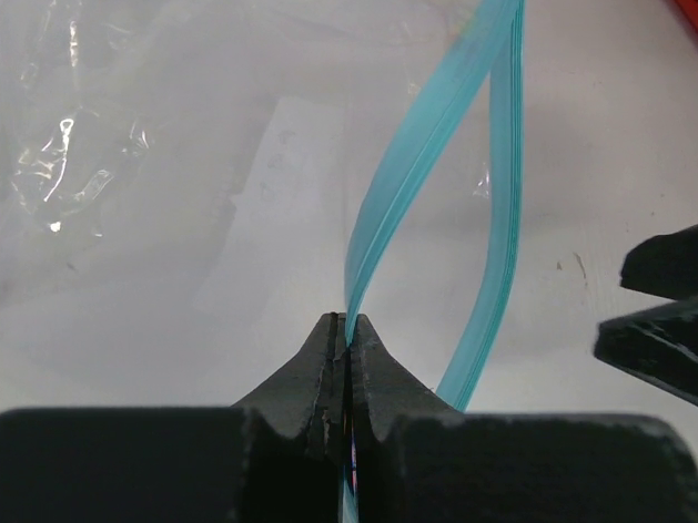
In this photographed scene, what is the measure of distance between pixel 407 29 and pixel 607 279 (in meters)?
0.22

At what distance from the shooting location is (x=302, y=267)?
29.6 cm

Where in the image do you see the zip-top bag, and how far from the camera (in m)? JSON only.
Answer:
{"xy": [89, 184], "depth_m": 0.281}

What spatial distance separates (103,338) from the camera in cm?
27.4

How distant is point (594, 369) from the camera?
32.2 cm

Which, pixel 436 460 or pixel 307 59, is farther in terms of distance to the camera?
pixel 307 59

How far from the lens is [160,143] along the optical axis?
289 millimetres

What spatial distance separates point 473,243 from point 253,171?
0.15m

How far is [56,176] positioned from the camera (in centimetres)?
27.8

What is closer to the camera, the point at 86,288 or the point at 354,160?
the point at 86,288

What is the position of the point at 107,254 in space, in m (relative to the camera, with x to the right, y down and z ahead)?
(-0.140, -0.004, 0.278)

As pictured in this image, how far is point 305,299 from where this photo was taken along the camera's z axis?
11.60 inches

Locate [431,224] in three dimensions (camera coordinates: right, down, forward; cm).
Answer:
(5.3, -2.4, 31.3)

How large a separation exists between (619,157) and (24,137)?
15.21 inches

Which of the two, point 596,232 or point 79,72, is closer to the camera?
point 79,72

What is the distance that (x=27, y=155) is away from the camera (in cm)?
27.7

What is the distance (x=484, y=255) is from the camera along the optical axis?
317 millimetres

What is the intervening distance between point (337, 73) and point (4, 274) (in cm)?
23.0
